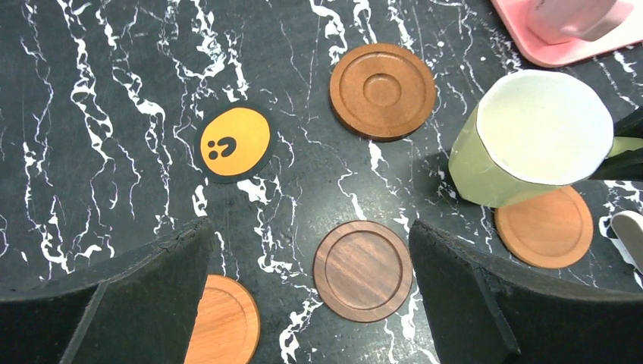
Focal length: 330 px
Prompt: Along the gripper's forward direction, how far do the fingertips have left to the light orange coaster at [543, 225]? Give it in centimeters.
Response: Approximately 8.4 cm

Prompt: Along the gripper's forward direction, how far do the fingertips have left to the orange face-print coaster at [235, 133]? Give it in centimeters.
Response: Approximately 17.2 cm

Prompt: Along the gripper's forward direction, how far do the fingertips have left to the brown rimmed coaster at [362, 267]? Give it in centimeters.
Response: Approximately 5.0 cm

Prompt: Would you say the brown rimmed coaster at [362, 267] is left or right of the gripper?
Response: Right

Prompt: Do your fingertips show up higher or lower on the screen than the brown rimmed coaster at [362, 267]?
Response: Higher

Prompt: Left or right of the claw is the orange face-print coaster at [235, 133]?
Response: Left

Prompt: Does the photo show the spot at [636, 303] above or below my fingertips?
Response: Below

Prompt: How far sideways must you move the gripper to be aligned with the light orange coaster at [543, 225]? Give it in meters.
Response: 0.217 m to the right

